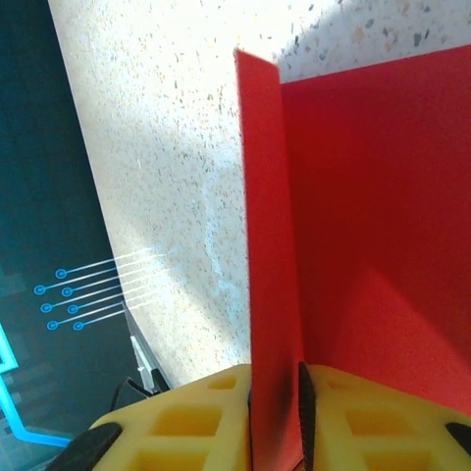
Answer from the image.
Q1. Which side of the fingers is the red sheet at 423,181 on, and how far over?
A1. 3.2cm right

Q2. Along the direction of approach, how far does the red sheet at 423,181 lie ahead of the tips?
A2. About 1.5cm

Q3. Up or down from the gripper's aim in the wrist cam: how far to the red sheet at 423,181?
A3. 4.6cm up

